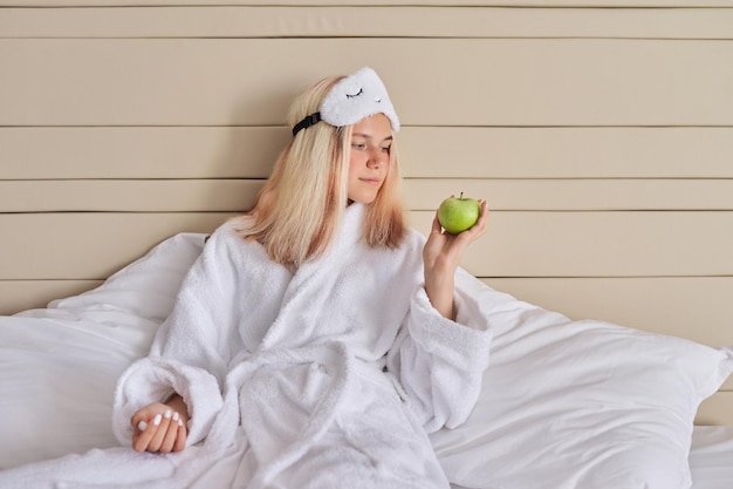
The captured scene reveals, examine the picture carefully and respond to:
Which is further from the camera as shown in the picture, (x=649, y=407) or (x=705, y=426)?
(x=705, y=426)

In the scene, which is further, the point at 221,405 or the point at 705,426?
the point at 705,426

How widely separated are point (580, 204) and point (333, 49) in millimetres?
718

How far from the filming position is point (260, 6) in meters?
1.76

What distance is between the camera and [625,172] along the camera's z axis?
5.89 ft

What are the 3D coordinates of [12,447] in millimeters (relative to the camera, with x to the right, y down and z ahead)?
(-669, 382, 1368)

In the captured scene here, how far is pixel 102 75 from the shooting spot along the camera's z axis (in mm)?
1767

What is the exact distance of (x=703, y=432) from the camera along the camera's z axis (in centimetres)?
165

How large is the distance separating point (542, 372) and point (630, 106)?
0.74 meters

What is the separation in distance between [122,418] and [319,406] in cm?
35

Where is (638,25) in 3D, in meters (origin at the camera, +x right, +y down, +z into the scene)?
(0.67, -0.54, 1.79)

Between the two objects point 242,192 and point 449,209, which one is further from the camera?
point 242,192

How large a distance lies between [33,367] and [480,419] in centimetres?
92

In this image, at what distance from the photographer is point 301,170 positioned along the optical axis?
1.61m

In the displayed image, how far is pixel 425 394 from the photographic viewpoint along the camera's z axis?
144 centimetres

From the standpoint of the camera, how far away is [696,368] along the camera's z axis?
1.53 metres

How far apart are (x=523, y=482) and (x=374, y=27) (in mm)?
1091

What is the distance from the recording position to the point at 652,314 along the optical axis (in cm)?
182

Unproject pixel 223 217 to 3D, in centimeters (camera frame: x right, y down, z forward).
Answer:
(-35, -7, 179)

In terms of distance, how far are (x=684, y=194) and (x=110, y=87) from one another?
144cm

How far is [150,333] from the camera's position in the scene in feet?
5.32
